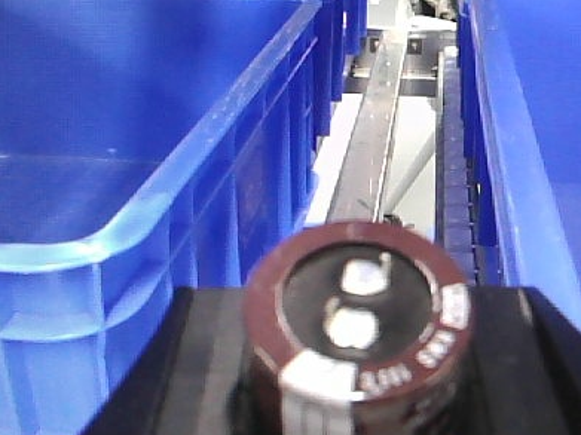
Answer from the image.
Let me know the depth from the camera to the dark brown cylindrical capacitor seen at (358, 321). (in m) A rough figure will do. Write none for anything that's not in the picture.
0.09 m
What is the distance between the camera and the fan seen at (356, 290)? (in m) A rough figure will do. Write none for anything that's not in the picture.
none
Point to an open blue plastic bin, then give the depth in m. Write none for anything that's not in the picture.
(103, 134), 0.66 m
